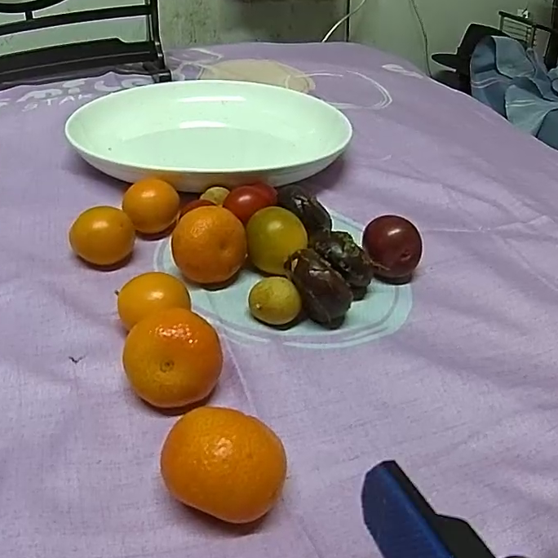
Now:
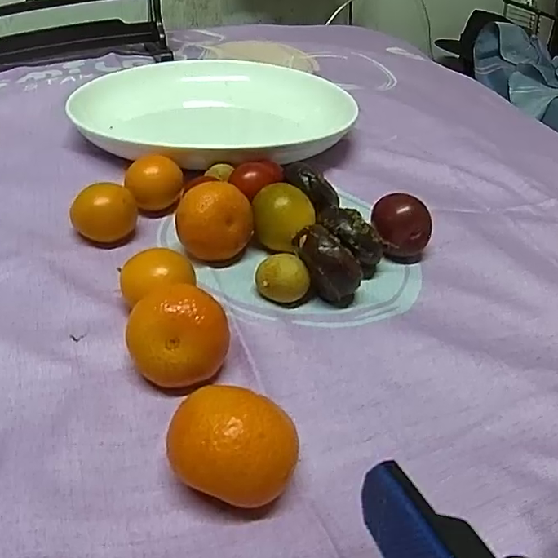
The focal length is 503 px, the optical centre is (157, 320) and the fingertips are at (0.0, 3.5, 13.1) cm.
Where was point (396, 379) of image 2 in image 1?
[384, 400]
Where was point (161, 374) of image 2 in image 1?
[156, 396]
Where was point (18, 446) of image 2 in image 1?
[18, 464]
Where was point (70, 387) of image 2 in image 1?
[68, 408]
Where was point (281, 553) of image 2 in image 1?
out of view
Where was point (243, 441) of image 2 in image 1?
[231, 461]
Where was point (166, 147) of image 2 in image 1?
[162, 170]
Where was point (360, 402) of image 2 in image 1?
[348, 422]
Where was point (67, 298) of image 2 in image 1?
[66, 320]
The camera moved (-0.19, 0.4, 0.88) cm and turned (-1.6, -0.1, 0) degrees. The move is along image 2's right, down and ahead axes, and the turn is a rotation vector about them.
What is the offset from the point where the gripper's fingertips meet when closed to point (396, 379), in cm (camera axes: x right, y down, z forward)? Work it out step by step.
In image 1: (384, 400)
Lens distortion: too large to triangulate
Depth by eye ≈ 20.7 cm
Right of the camera ≈ 10.8 cm
Down from the camera ≈ 2.7 cm
Offset = (right, down, depth) - fingertips = (10.8, 2.7, 20.7) - (0.0, 3.5, 13.1) = (10.8, -0.8, 7.6) cm
Would the fingertips close on that exact spot? no
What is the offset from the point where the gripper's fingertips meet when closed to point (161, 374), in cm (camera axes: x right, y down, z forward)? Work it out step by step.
In image 1: (156, 396)
Lens distortion: small
Corrected for the turn = (156, 396) rotated by (1.6, 0.1, 0) degrees = (157, 382)
Parallax in y = 382 - 374 = 8 px, too small to triangulate
Depth by eye ≈ 20.5 cm
Right of the camera = (x - centre x) × depth / focal length = (161 - 157) × 20.5 / 503 = 0.2 cm
Down from the camera = (y - centre y) × depth / focal length = (374 - 320) × 20.5 / 503 = 2.2 cm
Offset = (right, down, depth) - fingertips = (0.2, 2.2, 20.5) - (0.0, 3.5, 13.1) = (0.2, -1.3, 7.4) cm
Would the fingertips close on that exact spot? no
